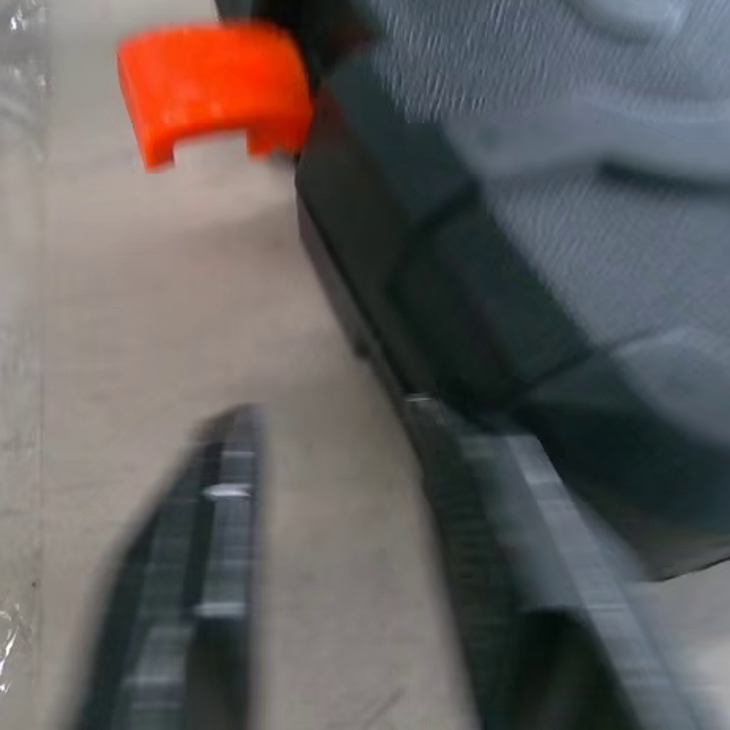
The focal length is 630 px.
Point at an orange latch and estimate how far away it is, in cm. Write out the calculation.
Pixel: (195, 81)
Edge pixels: (127, 103), (307, 81)
Apparent span = √((307 - 127)² + (103 - 81)²) = 181 px
Real span ≈ 3.6 cm
Distance from the camera = focal length × real span / apparent span = 630 × 3.6 / 181 = 12.5 cm
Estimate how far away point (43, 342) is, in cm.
14.9
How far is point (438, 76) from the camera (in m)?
0.098
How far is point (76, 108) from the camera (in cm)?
18.6
